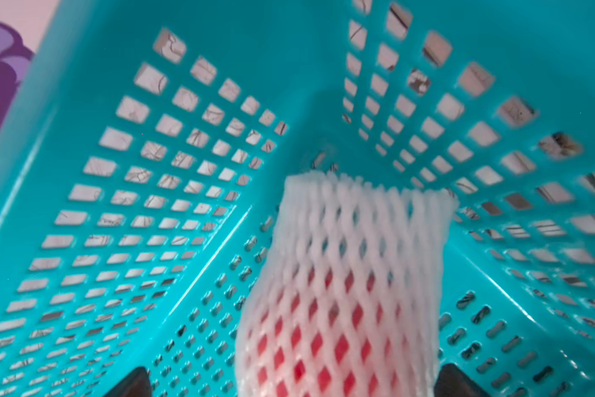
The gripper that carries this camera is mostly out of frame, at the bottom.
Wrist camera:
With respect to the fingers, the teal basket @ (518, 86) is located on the right.
